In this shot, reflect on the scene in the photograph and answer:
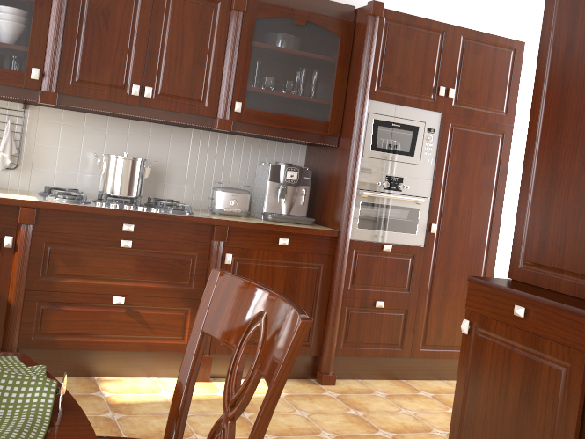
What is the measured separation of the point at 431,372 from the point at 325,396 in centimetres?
86

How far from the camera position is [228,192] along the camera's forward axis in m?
4.14

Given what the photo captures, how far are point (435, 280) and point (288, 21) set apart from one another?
5.43 feet

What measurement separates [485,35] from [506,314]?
88.4 inches

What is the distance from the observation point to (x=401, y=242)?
4311 mm

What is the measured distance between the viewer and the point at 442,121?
14.2 feet

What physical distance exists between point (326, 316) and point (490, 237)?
112 centimetres

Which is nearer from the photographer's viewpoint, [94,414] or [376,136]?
[94,414]

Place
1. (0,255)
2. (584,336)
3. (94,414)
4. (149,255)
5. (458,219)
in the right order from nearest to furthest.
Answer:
(584,336)
(94,414)
(0,255)
(149,255)
(458,219)

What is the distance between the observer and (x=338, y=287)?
13.5 ft

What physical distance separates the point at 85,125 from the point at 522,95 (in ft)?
9.47

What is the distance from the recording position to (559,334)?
7.85ft

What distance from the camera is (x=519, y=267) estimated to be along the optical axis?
9.35 ft

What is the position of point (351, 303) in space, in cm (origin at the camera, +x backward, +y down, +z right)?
(-423, 46, 32)

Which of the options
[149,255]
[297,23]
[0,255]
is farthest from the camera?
[297,23]

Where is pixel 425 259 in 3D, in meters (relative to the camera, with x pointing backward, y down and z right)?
(-4.38, 0.23, 0.75)

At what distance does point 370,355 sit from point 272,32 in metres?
1.83

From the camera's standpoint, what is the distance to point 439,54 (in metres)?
4.28

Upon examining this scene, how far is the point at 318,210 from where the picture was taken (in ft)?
14.5

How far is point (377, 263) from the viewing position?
14.0 ft

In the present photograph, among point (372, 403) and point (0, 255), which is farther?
point (372, 403)

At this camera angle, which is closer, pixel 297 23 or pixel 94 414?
pixel 94 414

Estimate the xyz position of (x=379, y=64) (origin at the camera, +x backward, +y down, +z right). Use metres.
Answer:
(-4.14, -0.83, 0.47)
